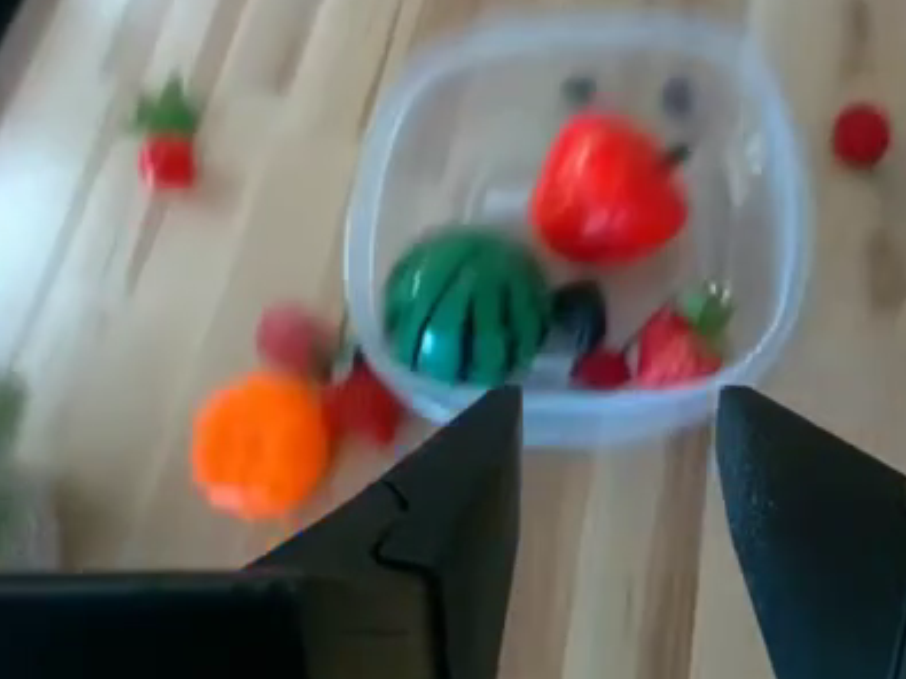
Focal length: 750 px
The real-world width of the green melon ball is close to 5.9 cm.
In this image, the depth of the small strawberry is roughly 27.0 cm.
